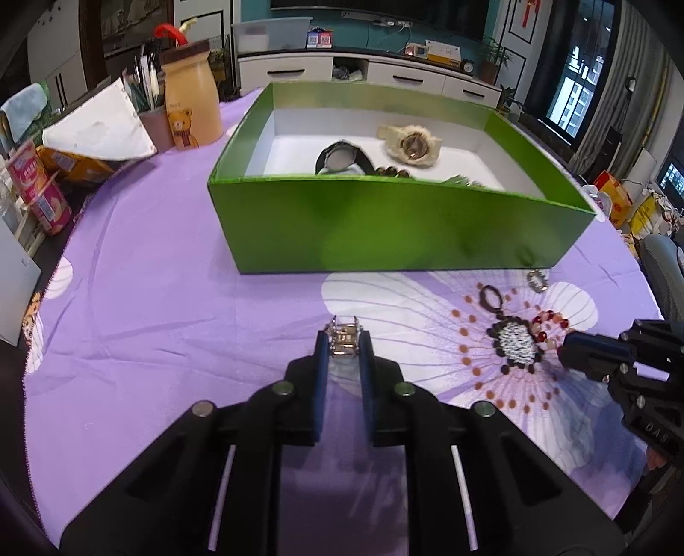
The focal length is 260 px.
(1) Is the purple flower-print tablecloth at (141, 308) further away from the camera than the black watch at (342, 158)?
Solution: No.
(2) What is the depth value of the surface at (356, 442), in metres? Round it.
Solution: About 0.11 m.
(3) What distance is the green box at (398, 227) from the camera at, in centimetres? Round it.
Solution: About 14 cm.
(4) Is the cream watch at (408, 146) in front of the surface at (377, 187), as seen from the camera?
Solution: No.
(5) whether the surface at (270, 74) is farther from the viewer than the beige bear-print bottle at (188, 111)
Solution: Yes.
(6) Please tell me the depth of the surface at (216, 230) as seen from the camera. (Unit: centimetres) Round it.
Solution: About 19 cm.
